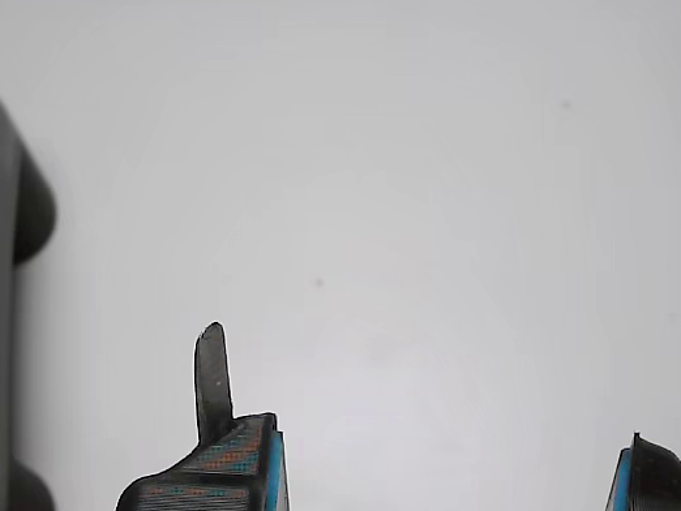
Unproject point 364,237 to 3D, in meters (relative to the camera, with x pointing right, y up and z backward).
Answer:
(0.008, 0.006, -0.315)

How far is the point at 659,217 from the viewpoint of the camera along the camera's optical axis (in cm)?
31.3

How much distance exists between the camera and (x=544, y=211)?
1.038 ft

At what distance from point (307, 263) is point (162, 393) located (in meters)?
0.067

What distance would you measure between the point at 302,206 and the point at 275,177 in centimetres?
1.6

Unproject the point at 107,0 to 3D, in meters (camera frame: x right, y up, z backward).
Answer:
(-0.104, 0.113, -0.372)

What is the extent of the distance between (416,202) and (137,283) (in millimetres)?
103

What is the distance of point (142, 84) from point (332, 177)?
9.0cm

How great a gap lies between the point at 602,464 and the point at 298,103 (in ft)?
0.573

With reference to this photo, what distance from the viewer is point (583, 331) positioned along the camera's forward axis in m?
0.296

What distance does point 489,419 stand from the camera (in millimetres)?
284

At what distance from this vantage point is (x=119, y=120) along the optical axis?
1.122ft

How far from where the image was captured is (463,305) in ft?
0.992

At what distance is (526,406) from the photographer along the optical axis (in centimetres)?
28.5

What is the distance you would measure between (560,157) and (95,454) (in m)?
0.198

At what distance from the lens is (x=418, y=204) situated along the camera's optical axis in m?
0.320

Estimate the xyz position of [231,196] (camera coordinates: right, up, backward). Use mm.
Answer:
(-39, 22, -325)

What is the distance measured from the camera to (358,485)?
0.277 metres
